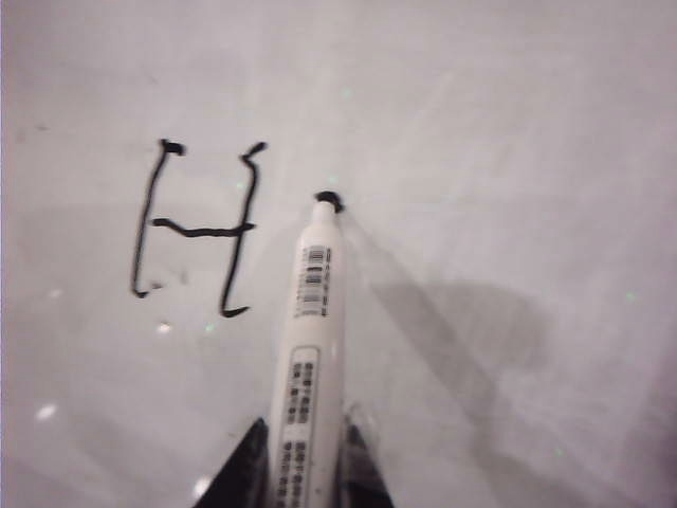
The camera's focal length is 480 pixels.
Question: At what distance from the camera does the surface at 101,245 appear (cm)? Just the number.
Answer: 20

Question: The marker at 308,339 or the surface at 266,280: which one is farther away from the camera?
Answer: surface at 266,280

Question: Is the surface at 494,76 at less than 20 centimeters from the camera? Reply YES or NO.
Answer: YES

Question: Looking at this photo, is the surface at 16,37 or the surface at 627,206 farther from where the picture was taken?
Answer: surface at 16,37

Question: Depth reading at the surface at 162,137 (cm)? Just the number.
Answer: 17

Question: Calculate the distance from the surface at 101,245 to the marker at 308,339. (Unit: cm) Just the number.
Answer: 13

